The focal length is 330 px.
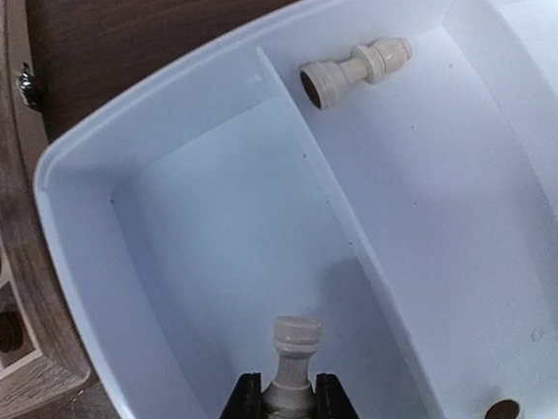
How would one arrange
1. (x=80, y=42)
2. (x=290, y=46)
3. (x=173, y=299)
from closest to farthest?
(x=290, y=46) < (x=173, y=299) < (x=80, y=42)

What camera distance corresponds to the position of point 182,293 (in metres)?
0.115

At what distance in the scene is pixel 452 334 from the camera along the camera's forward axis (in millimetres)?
100

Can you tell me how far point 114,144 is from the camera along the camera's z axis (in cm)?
9.9

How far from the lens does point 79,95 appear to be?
0.446 feet

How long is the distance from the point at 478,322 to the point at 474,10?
0.118 m

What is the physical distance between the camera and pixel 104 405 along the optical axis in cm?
11.7

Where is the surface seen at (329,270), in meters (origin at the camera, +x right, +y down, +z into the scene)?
(0.017, 0.020, 0.109)

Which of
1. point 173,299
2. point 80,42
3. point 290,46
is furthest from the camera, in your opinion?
point 80,42

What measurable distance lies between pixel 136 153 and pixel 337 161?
0.072 m

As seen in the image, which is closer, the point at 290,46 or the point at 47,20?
the point at 290,46

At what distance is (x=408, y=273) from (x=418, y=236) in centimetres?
1.3

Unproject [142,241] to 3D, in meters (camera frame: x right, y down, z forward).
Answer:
(-0.052, 0.012, 0.119)

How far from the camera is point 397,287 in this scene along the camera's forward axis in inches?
4.13

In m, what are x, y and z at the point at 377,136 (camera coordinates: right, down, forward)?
(0.035, -0.026, 0.112)

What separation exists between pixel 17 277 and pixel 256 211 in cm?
10.2

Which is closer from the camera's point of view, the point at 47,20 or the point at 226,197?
the point at 226,197

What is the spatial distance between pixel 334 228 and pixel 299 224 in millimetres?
12

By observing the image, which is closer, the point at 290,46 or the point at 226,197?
the point at 290,46

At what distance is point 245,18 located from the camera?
0.129 m

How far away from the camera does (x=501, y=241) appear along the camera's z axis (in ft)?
0.333

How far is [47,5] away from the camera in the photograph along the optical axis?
0.152 meters

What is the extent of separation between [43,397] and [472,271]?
17.3 cm
